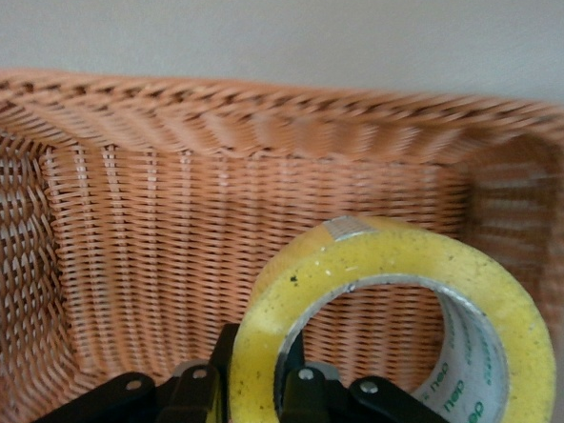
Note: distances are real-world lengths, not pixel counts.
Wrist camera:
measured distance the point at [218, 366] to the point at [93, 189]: 17 cm
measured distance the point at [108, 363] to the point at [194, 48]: 24 cm
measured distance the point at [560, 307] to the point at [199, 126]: 21 cm
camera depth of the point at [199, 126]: 20 cm
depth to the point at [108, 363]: 28 cm
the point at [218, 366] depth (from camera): 13 cm
